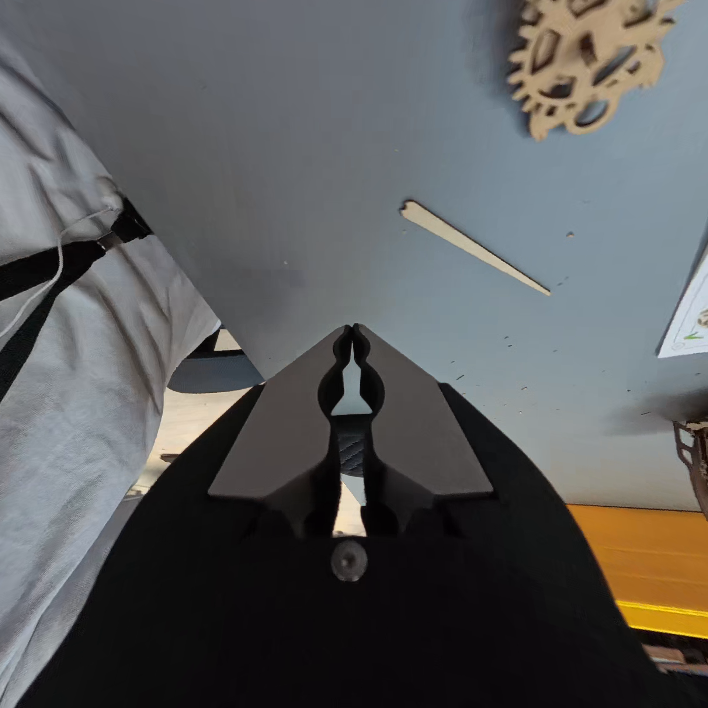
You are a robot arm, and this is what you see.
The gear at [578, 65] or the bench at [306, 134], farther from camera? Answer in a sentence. Of the gear at [578, 65] and the bench at [306, 134], the one farther from the camera is the bench.
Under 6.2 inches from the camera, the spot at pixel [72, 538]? No
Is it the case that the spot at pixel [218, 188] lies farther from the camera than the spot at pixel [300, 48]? Yes
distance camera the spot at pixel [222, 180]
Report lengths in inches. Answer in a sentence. The distance from the camera to the spot at pixel [222, 180] is 6.3 inches.
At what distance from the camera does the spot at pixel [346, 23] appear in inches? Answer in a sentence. Measured from the camera, the spot at pixel [346, 23] is 4.4 inches away.
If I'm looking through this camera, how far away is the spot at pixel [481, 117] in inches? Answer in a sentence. The camera is separated from the spot at pixel [481, 117] by 5.0 inches.
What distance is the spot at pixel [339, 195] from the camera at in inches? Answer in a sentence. The camera is separated from the spot at pixel [339, 195] by 6.2 inches.
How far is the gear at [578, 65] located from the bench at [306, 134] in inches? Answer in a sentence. distance from the gear at [578, 65] to the bench at [306, 134] is roughly 4.1 inches
